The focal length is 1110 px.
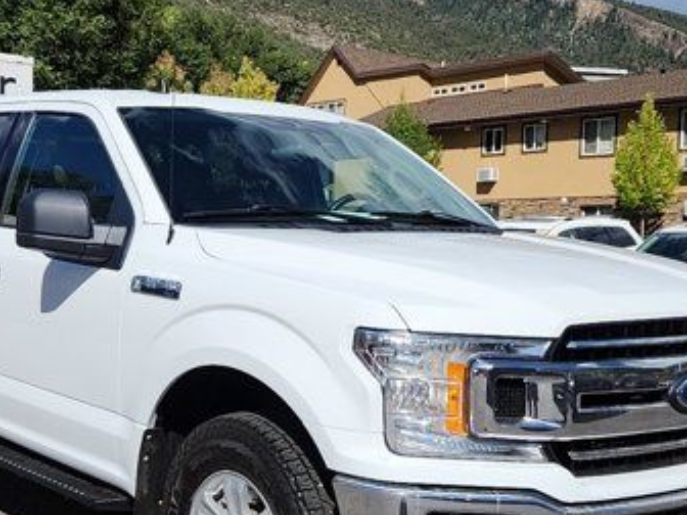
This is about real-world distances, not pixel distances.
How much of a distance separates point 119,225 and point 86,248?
21 centimetres

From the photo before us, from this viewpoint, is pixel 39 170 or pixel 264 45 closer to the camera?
pixel 39 170

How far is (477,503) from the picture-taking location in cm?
301

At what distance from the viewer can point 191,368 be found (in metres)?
3.62

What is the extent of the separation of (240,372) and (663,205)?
33794 millimetres

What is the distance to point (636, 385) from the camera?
10.6ft

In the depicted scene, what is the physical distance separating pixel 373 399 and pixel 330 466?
0.24m

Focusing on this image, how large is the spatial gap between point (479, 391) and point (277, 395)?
0.67 meters

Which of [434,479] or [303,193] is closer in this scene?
[434,479]

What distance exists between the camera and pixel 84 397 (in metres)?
4.11

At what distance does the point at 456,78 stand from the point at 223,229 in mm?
53110

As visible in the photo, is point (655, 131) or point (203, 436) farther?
point (655, 131)

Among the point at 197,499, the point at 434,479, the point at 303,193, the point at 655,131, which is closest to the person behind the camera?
the point at 434,479

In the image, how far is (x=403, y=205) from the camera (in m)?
4.62

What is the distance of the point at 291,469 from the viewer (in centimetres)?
321

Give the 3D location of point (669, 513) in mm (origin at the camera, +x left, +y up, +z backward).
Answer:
(-960, -758, -3279)

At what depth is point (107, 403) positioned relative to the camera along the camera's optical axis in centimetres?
400

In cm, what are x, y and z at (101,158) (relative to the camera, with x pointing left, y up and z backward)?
(97, 39, -438)

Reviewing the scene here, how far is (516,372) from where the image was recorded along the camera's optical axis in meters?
3.07

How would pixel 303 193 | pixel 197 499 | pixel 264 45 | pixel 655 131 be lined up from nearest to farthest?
pixel 197 499
pixel 303 193
pixel 655 131
pixel 264 45

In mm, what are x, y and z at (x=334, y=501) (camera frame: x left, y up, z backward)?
(27, -717, -3216)

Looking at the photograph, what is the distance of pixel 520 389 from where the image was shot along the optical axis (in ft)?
10.1

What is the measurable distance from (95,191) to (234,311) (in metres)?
1.14
